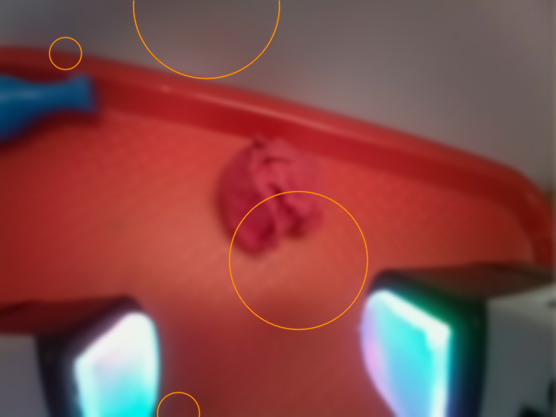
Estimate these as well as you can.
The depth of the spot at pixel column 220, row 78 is 5.6 inches.
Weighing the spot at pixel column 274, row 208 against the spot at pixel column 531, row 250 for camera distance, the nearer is the spot at pixel column 274, row 208.
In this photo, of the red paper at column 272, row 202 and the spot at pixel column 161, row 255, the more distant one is the spot at pixel column 161, row 255.
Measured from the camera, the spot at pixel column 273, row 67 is 5.3 inches away.
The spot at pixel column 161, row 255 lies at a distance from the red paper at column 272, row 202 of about 2.3 inches.
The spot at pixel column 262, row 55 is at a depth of 5.1 inches.
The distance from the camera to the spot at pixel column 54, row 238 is 4.7 inches.
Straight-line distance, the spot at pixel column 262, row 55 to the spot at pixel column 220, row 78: 1.0 inches.
